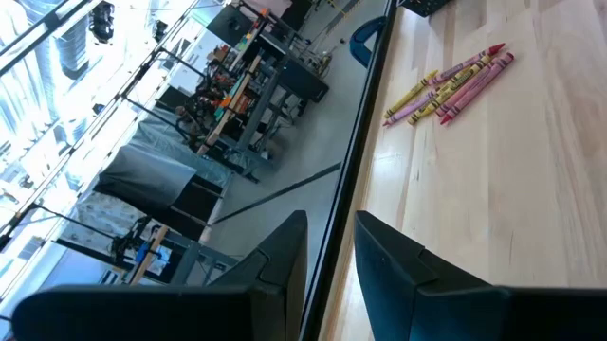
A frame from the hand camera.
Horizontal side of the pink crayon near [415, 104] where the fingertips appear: left
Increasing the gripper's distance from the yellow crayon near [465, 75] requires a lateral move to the left.
